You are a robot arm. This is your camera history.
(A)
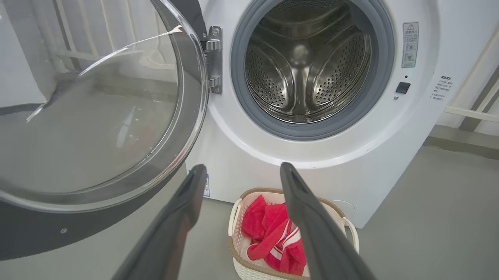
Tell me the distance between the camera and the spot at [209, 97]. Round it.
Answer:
Depth: 46 centimeters.
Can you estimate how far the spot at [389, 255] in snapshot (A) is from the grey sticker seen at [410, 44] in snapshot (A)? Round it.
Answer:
I get 56 centimeters.
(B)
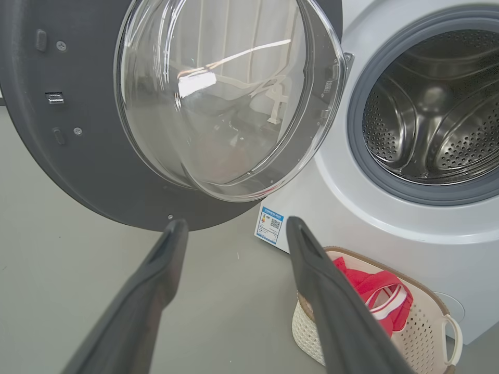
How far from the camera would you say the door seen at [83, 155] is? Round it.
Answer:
Somewhere near 26 centimeters.
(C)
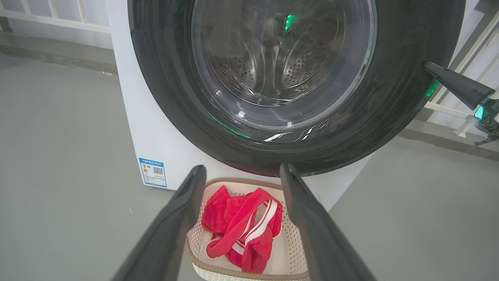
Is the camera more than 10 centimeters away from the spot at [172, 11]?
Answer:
Yes.
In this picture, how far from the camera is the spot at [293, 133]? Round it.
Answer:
40 centimeters from the camera.
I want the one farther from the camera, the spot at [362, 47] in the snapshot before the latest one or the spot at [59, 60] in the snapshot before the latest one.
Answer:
Probably the spot at [362, 47] in the snapshot before the latest one.
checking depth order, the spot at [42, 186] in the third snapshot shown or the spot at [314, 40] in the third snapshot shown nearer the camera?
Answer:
It looks like the spot at [314, 40] in the third snapshot shown is nearer.
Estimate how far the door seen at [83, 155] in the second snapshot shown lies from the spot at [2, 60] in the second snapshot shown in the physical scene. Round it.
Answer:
I get 10 centimeters.
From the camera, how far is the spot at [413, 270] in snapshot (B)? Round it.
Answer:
The camera is 55 centimeters from the spot at [413, 270] in snapshot (B).
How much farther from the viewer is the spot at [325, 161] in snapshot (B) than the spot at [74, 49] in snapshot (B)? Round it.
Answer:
The spot at [325, 161] in snapshot (B) is 35 centimeters farther back.
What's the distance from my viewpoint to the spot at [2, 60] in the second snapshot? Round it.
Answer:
Looks like 19 centimeters.
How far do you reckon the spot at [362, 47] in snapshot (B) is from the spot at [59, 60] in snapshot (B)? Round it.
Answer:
The distance is about 45 centimeters.
